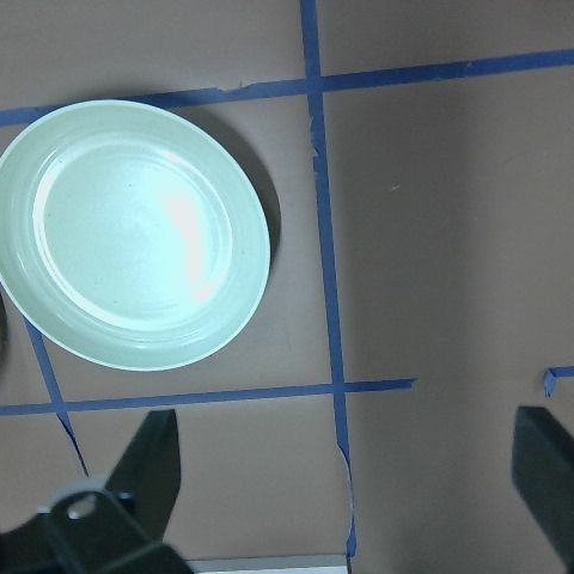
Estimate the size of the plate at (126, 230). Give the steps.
Real size ≈ 19.5 cm
Edge pixels: (23, 131), (231, 339)
Size in the image = √((231 − 23)² + (339 − 131)²) = 294 px
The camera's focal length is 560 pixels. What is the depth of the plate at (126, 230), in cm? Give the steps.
Depth = focal length × real size / size in the image = 560 × 19.5 / 294 = 37.1 cm
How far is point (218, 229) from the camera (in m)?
0.395
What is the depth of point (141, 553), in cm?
8.0
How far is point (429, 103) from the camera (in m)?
0.365
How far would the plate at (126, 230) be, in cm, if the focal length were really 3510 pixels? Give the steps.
Depth = focal length × real size / size in the image = 3510 × 19.5 / 294 = 232.8 cm
